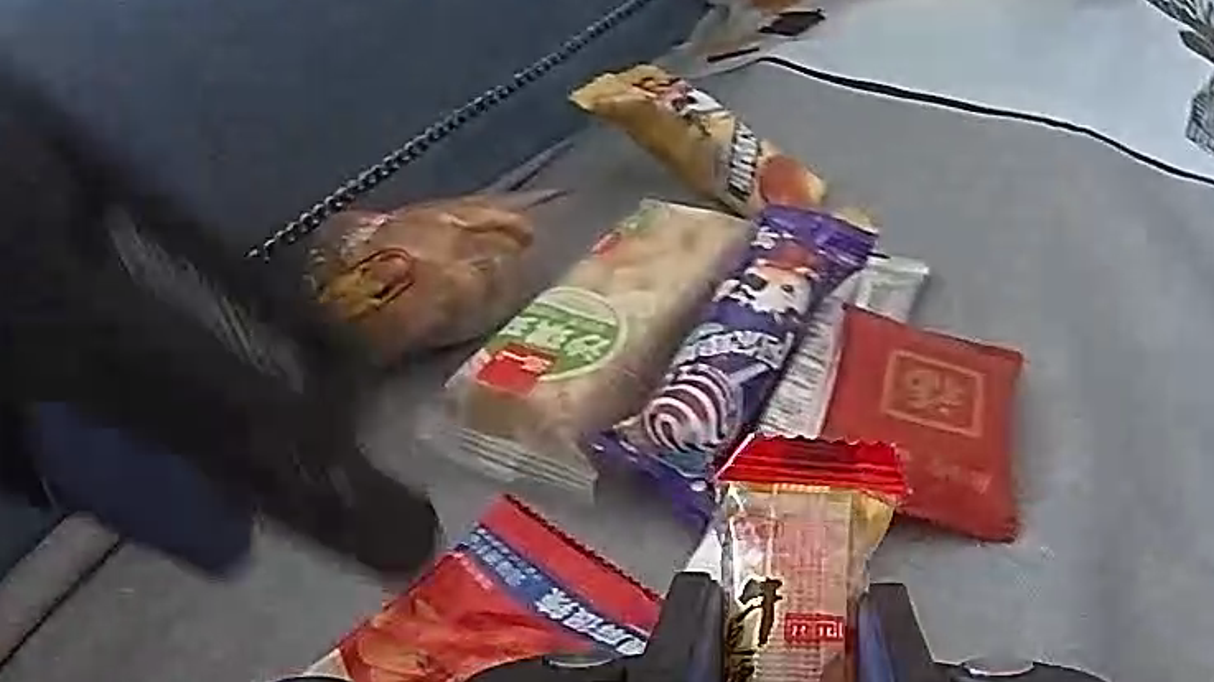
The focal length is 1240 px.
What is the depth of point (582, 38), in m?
0.520
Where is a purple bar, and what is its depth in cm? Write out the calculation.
Pixel: (740, 335)
Endpoints: (695, 321), (784, 378)
Apparent size = sqrt((784 - 695)**2 + (378 - 321)**2) = 106 px
Physical size ~ 3.0 cm
Distance from the camera = focal length * physical size / apparent size = 1240 * 3.0 / 106 = 35.1 cm
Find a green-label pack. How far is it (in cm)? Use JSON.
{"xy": [592, 335], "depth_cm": 34.6}
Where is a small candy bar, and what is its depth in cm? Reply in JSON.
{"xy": [798, 635], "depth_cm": 12.7}
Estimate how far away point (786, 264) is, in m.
0.372
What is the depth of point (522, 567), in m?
0.302
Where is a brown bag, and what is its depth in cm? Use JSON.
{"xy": [427, 269], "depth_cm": 34.8}
